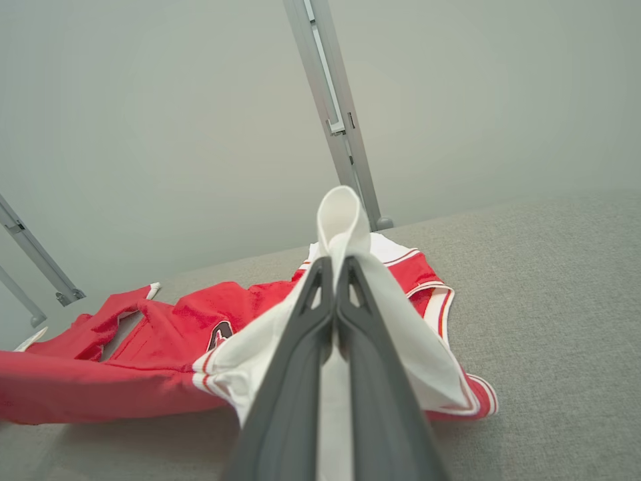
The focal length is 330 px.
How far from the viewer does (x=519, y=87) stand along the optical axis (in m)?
0.64

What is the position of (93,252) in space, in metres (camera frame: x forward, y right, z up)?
(1.015, -0.705, -0.037)

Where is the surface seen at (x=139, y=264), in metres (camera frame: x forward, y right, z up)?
(1.011, -0.555, -0.074)

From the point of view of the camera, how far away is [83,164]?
2.812 ft

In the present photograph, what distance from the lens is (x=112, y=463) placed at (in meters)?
0.30

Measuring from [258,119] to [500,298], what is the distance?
61.8 centimetres

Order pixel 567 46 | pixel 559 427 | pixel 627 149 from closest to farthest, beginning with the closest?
pixel 559 427
pixel 567 46
pixel 627 149

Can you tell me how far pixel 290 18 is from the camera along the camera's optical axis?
630 mm

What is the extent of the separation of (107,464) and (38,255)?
1.03m

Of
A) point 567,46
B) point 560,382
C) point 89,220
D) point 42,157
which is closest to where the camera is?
point 560,382

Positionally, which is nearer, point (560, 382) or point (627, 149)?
point (560, 382)

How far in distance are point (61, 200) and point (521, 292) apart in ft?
3.72

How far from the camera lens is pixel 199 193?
853 millimetres

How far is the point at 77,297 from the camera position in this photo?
1132 mm

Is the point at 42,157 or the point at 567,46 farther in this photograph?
the point at 42,157

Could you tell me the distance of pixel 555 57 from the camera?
601mm

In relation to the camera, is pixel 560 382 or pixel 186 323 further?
pixel 186 323

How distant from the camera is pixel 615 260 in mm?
316

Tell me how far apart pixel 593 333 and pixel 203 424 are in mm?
343

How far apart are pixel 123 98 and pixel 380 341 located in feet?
2.95

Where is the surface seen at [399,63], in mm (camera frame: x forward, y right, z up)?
(649, 158, 352)

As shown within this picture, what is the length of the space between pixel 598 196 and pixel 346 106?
1.566ft

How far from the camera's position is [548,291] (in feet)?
1.01
